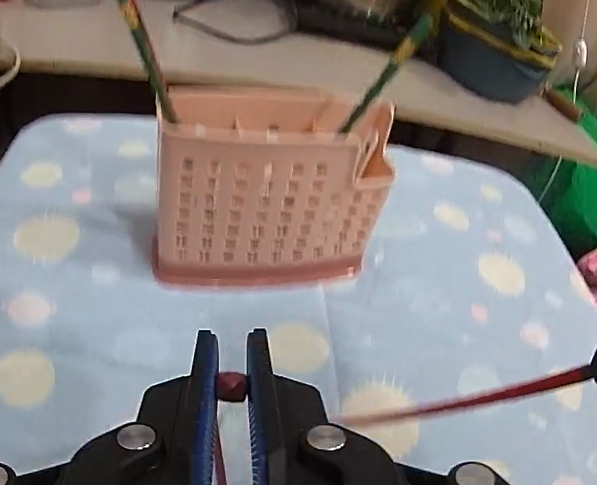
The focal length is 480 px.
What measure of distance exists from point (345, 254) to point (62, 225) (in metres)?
0.259

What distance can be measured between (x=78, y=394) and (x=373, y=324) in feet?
0.790

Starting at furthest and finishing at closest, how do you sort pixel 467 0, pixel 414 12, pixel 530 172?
pixel 530 172 → pixel 414 12 → pixel 467 0

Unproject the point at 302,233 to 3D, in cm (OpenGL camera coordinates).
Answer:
(0.4, 0.7, -38.3)

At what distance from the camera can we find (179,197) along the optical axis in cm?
33.2

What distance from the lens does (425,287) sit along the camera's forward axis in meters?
0.449

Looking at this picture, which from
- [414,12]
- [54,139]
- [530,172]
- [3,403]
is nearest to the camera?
[3,403]

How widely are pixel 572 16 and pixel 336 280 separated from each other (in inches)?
40.98

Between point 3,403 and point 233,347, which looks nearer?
point 3,403

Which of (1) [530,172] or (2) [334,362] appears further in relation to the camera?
(1) [530,172]

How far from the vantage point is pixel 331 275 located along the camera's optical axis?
1.412 feet

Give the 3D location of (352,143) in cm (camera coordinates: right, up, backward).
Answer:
(3.9, 6.8, -33.0)

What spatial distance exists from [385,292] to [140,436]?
1.224 feet

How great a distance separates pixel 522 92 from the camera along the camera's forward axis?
790mm

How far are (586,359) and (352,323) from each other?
26.6cm

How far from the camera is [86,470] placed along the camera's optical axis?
64 mm

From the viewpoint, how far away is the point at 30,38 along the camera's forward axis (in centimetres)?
57.6

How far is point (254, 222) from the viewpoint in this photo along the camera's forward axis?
35.9 centimetres

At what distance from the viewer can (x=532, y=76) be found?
2.460ft

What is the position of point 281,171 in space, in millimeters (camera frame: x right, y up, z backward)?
(-11, 49, -331)

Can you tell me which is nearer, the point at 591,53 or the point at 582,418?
the point at 582,418

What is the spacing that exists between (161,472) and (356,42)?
0.854 meters

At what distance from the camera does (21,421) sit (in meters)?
0.267
